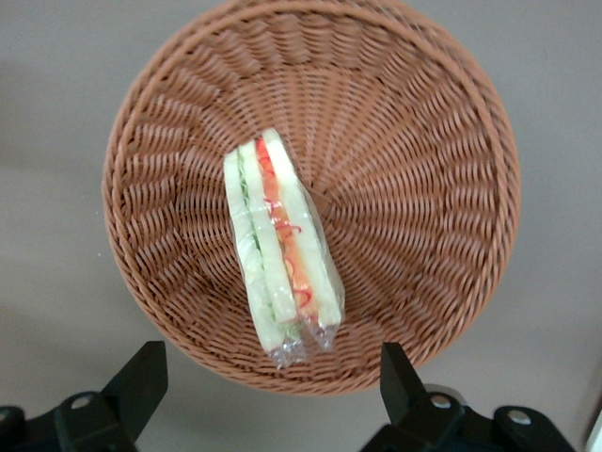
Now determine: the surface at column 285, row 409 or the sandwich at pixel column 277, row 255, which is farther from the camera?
The surface at column 285, row 409
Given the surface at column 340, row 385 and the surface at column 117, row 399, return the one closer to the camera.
The surface at column 117, row 399
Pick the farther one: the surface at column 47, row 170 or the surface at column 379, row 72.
The surface at column 47, row 170
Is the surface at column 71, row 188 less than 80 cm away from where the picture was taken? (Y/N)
Y
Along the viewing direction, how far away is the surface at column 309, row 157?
28 cm
